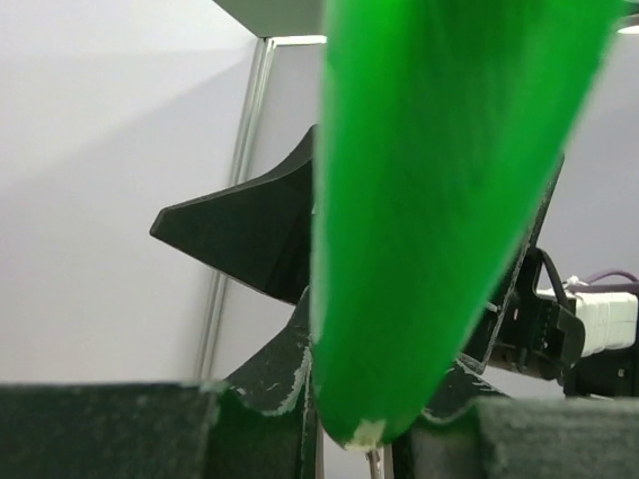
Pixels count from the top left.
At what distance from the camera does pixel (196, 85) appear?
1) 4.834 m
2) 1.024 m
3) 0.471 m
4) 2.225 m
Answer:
2
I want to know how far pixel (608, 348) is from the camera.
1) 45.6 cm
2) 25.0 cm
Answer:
1
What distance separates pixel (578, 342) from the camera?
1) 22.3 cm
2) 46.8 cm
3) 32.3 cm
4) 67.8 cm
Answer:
3
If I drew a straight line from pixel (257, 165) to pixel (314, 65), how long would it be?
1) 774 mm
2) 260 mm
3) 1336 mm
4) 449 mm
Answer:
2
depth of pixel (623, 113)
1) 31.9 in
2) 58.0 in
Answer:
1
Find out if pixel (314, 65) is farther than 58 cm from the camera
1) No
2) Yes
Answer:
2
